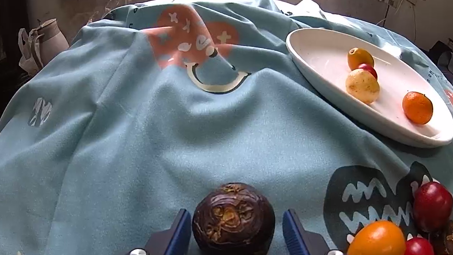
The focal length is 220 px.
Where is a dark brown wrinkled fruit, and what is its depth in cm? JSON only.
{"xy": [233, 234], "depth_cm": 10.0}
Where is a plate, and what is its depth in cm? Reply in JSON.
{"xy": [307, 49], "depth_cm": 25.8}
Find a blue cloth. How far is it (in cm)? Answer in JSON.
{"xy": [112, 145], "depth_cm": 13.5}
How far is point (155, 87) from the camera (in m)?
0.162
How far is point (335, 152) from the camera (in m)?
0.158
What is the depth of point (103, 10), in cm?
67.5
